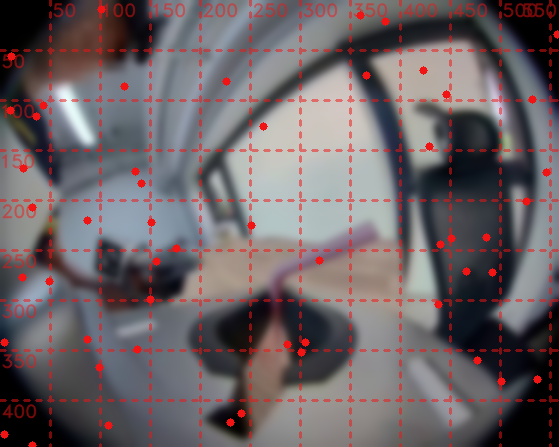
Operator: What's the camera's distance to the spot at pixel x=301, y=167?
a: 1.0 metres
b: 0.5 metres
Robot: a
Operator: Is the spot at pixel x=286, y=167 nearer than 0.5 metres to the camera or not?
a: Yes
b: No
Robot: b
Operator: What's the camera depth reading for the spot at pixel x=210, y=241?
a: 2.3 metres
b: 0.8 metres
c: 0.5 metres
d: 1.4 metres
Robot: a
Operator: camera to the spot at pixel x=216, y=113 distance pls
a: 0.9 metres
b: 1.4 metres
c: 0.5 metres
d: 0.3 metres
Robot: a
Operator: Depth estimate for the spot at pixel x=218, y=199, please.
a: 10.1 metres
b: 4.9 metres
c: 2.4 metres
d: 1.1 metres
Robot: c
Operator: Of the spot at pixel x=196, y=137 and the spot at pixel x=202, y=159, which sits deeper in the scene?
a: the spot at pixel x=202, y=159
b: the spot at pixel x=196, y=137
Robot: a
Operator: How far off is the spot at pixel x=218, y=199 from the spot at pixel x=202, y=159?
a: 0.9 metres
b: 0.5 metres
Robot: a
